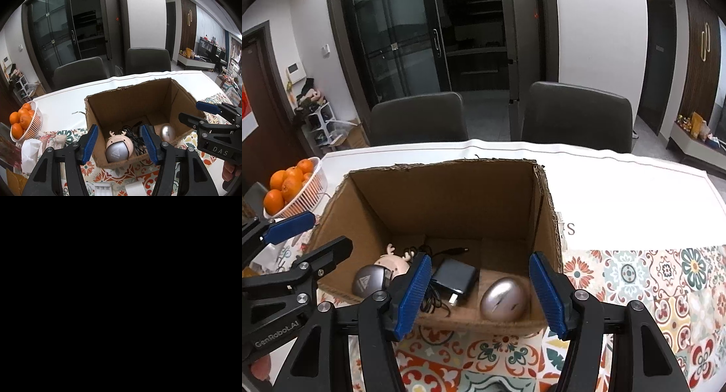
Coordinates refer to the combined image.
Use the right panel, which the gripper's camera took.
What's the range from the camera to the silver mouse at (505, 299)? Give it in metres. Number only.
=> 0.207
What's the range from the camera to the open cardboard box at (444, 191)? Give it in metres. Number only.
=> 0.227
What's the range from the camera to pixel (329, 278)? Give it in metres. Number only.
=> 0.164
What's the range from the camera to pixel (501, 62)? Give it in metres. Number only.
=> 2.550
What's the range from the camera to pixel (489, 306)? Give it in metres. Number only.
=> 0.206
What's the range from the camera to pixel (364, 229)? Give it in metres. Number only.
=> 0.242
